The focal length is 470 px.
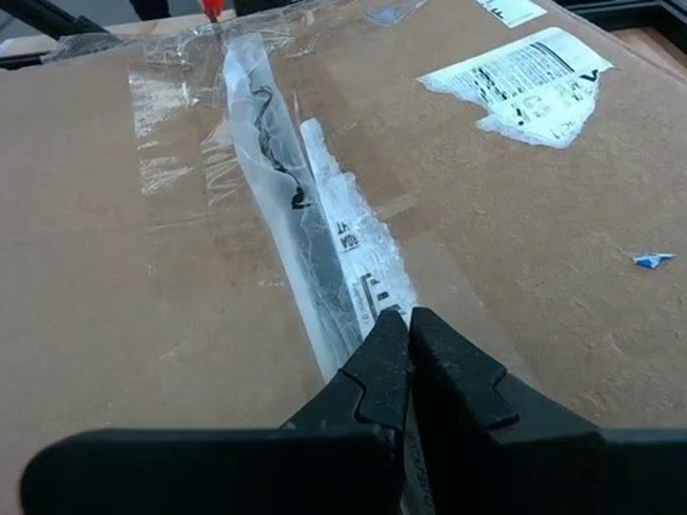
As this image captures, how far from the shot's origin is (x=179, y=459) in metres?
0.04

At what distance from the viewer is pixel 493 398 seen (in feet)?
0.21

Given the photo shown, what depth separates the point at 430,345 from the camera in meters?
0.08

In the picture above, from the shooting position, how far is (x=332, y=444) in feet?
0.12

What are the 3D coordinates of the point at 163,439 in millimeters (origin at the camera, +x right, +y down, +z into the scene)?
(-14, 14, 37)

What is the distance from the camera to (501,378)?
0.232 ft

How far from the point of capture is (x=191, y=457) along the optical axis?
3.7 centimetres

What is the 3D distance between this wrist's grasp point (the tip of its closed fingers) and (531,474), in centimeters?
6.4

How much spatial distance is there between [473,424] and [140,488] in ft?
0.13

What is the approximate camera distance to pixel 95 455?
1.46 inches

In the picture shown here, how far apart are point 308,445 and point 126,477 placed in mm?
15

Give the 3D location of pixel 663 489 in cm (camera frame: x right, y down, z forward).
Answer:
(2.5, 1.8, 3.5)

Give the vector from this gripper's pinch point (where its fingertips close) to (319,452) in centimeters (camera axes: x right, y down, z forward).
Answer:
(-1.9, -0.3, -7.3)

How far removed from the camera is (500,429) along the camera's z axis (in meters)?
0.06

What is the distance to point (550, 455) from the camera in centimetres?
4.1

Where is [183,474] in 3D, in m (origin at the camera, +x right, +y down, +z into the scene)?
(-0.012, 0.017, 0.037)
